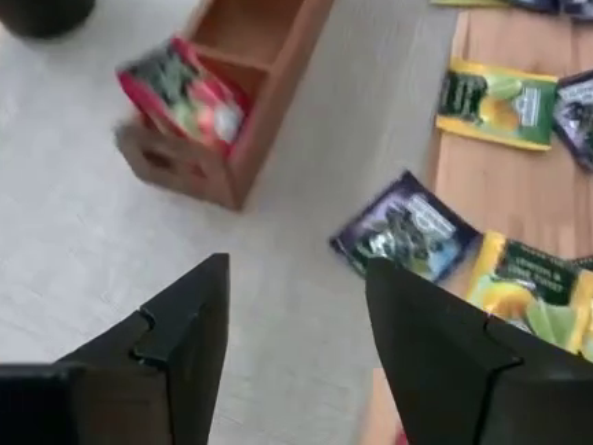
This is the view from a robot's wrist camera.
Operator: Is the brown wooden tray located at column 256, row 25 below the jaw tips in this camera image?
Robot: No.
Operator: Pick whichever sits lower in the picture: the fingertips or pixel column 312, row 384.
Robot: In the picture, pixel column 312, row 384 appears lower than the fingertips.
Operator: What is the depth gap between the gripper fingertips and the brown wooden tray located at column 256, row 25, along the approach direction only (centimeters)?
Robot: Approximately 28.4 cm.
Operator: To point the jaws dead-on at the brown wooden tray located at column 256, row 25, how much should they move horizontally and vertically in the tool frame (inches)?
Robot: To center the brown wooden tray located at column 256, row 25 on the tool axis, the gripper moves 0.8 in to the left and 2.6 in up.
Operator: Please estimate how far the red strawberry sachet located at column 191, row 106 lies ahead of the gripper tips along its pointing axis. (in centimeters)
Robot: 17.9 cm forward.
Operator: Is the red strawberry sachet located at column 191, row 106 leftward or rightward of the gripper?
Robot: It's left for the red strawberry sachet located at column 191, row 106.
